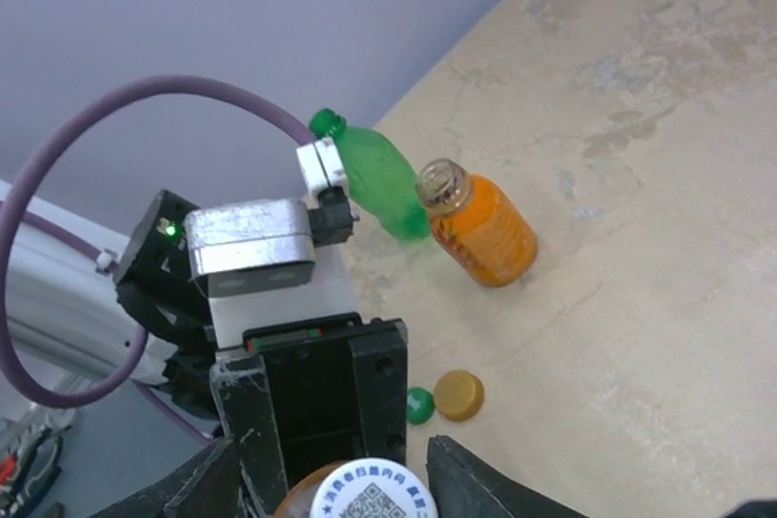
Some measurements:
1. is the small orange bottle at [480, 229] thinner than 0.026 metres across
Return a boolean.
false
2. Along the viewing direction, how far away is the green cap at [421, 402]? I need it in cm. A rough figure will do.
Roughly 48 centimetres from the viewpoint.
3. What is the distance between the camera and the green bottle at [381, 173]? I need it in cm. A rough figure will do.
Looks like 52 centimetres.
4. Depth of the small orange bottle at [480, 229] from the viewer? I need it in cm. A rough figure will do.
I'd estimate 44 centimetres.
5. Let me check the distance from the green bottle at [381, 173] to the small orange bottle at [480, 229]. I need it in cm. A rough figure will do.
Somewhere around 12 centimetres.
